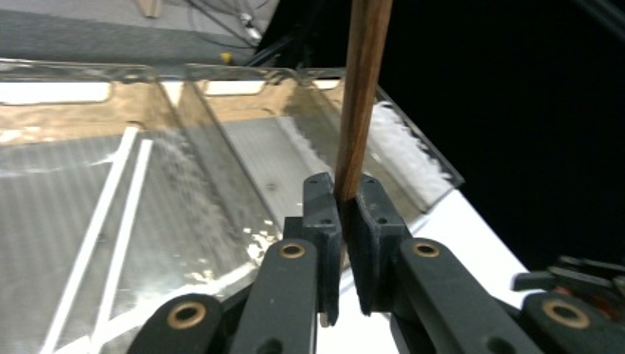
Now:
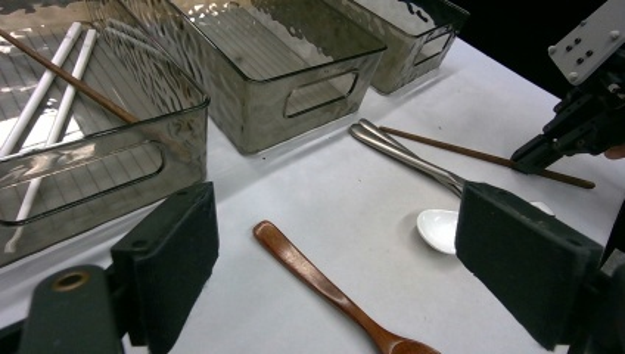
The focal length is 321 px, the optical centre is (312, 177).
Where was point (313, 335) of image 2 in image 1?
out of view
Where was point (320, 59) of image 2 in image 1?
hidden
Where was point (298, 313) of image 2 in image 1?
out of view
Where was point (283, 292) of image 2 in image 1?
out of view
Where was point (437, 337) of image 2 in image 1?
out of view
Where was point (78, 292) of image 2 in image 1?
on the gripper
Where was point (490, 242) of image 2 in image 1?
on the gripper
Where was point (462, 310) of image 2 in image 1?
out of view
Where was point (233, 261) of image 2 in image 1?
out of view
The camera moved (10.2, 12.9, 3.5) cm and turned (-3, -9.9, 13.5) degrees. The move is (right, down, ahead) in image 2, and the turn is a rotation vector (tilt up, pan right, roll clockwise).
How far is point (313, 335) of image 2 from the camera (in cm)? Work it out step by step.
In image 1: out of view, so can't triangulate
Depth by eye ≈ 19.6 cm
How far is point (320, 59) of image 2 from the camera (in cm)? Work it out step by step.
In image 1: hidden, so can't triangulate
Depth by eye ≈ 36.8 cm
